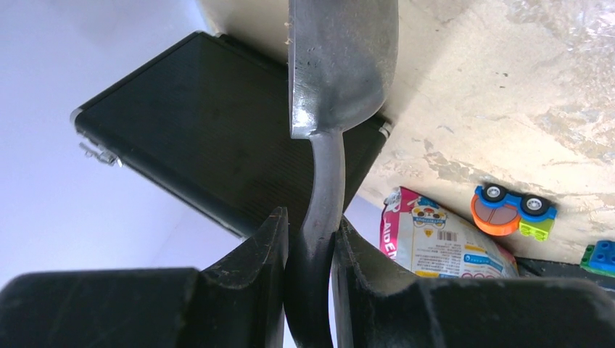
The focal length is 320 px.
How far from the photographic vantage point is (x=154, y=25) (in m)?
0.420

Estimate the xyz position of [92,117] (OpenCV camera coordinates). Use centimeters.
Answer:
(-22.9, -6.4, 32.4)

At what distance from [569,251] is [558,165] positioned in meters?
0.258

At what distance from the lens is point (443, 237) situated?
554mm

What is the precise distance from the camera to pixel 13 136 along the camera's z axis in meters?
0.331

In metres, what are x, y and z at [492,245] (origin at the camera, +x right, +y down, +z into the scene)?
(0.322, 0.121, 0.563)

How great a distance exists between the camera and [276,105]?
0.380m

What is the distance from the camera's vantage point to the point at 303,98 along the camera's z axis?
0.110 meters

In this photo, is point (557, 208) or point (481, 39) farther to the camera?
point (557, 208)

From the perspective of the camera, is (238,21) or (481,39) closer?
(481,39)

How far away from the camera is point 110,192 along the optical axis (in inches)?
21.56

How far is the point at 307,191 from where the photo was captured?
0.324m

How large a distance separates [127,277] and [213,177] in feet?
0.962

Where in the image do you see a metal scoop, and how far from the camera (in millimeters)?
(341,66), 107 millimeters

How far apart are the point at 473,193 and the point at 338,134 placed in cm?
44.2

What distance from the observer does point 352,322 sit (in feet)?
0.253

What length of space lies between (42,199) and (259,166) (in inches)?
12.61

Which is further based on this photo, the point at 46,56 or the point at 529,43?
the point at 46,56
